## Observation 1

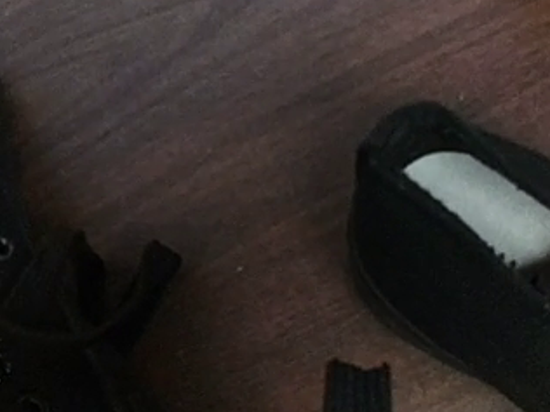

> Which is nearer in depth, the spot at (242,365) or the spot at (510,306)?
The spot at (510,306), I think.
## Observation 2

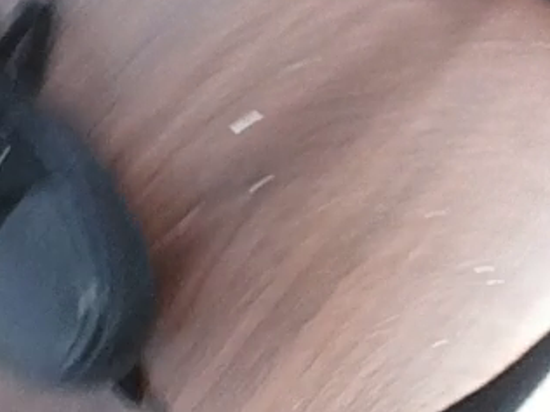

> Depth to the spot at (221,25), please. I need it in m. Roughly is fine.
It's roughly 0.20 meters from the lens.
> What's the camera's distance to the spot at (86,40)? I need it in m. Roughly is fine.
0.21 meters.
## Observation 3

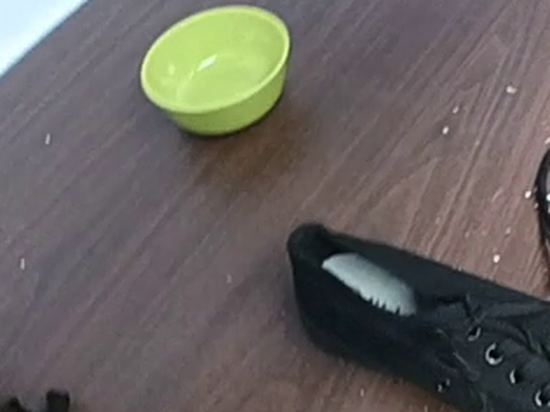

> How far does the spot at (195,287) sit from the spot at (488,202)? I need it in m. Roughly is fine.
Looks like 0.20 meters.
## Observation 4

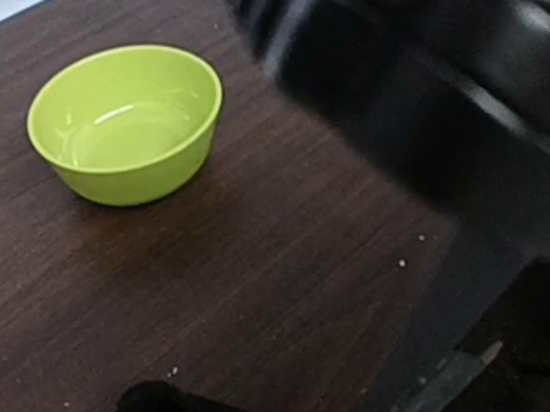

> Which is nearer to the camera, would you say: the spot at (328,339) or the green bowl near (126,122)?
The spot at (328,339) is closer to the camera.
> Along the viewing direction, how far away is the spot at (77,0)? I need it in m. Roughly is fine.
0.51 meters, roughly.
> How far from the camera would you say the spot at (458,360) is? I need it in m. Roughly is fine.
Close to 0.10 meters.
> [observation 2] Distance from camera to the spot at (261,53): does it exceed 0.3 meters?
no
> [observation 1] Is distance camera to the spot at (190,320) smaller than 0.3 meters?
yes
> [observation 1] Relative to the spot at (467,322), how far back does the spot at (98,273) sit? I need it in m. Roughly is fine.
0.05 meters farther.
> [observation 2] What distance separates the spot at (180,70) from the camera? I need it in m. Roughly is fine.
About 0.20 meters.
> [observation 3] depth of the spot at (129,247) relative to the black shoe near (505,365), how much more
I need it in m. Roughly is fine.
The spot at (129,247) is farther by 0.15 meters.
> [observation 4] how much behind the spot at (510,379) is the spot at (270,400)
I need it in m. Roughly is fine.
Depth difference is 0.15 meters.
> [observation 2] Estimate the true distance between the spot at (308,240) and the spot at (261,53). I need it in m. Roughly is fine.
The distance is about 0.07 meters.
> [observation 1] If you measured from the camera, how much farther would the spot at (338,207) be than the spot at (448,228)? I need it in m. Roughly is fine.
0.07 meters behind.
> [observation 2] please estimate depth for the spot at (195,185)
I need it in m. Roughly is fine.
Approximately 0.20 meters.
